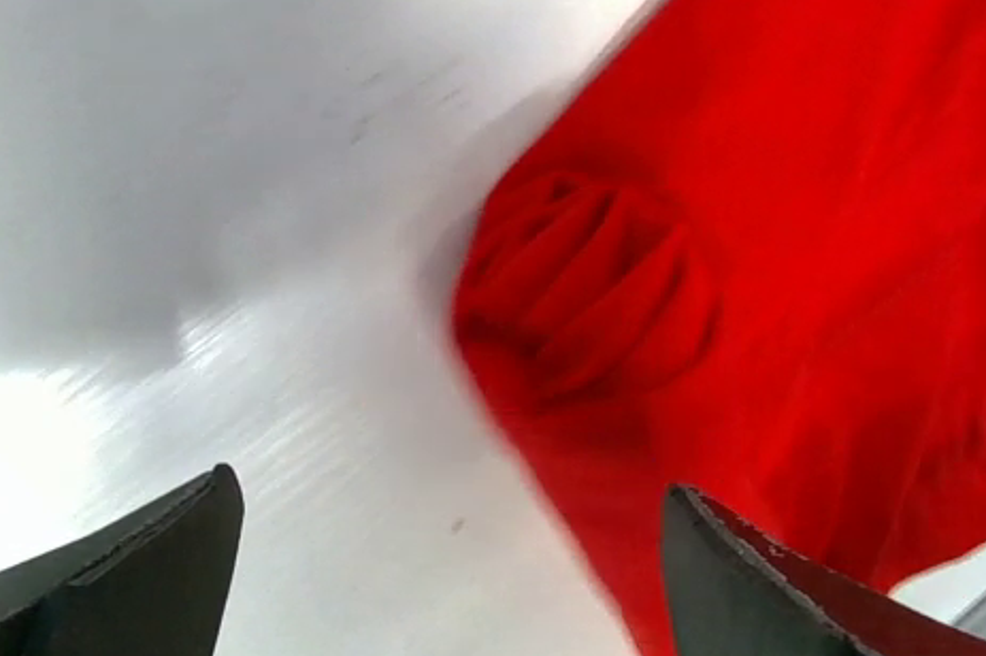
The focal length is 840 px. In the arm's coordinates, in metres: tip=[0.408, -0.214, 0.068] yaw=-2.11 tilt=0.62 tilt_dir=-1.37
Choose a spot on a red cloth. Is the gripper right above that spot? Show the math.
Red cloth: pixel (810, 271)
Spot straight below the gripper: (350, 379)
Gap right in the image ≈ 0.127 m
Gap up in the image ≈ 0.012 m
Image right, in the arm's axes = (cos(yaw), sin(yaw)) = (cos(-2.11), sin(-2.11)) = (-0.513, -0.858)
Image up, in the arm's axes = (-sin(yaw), cos(yaw)) = (0.858, -0.513)
Move = gap right × image right + gap up × image up = 0.127 × (-0.513, -0.858) + 0.012 × (0.858, -0.513) = (-0.055, -0.115) m
Goal = tip + move = (0.408, -0.214) + (-0.055, -0.115) = (0.353, -0.329) m
Length of the move = √((-0.055)² + (-0.115)²) = 0.127 m
Lined up (within 0.02 m)? 0.127 ≥ 0.02, so no
